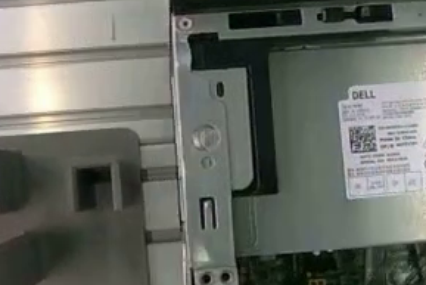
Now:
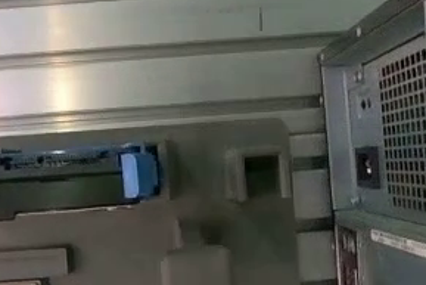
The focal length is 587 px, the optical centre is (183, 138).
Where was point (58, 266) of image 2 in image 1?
out of view
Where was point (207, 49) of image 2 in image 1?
[59, 59]
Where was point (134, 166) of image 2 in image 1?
out of view
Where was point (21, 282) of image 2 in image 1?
out of view
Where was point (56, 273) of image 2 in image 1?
out of view
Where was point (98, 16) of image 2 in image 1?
out of view
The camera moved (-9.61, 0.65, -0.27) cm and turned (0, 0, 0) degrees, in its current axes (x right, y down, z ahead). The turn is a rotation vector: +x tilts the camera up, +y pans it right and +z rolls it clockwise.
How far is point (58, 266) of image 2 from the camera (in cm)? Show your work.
Same point in image 1: out of view, so can't triangulate
Estimated depth ≈ 35.9 cm
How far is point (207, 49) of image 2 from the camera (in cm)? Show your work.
Same point in image 1: (59, 59)
Lens distortion: small
Without the rotation = (59, 59) rotated by (0, 0, 0) degrees = (59, 59)
Disparity in x = 59 - 207 = -148 px
Pixels from centre = 59 - 183 = -124 px
Depth = (focal length · move right - pixels from centre · move ahead) / disparity = (587 · (-9.61) - (-124) · (-0.27)) / (-148) = (-5641.07 - 33.48) / (-148) = -5674.55 / (-148) = 38.3 cm
